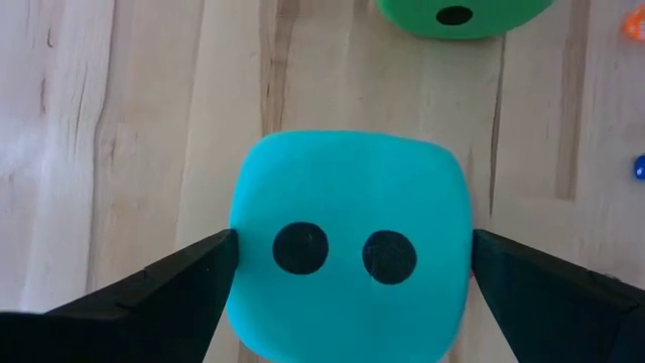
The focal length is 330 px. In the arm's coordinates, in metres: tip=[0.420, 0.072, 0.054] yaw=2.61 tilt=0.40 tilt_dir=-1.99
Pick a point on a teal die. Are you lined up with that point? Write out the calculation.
Teal die: pixel (353, 215)
Where the gripper would land: (355, 241)
Error right in the image ≈ -0.001 m
Error up in the image ≈ 0.009 m
Image right, in the arm's axes = (cos(yaw), sin(yaw)) = (cos(2.61), sin(2.61)) = (-0.862, 0.507)
Image up, in the arm's axes = (-sin(yaw), cos(yaw)) = (-0.507, -0.862)
Move = error right × image right + error up × image up = -0.001 × (-0.862, 0.507) + 0.009 × (-0.507, -0.862) = (-0.004, -0.008) m
New position = tip + move = (0.420, 0.072) + (-0.004, -0.008) = (0.416, 0.064) m
Length of the move = √((-0.004)² + (-0.008)²) = 0.009 m
Lined up (within 0.02 m)? 0.009 < 0.02, so yes
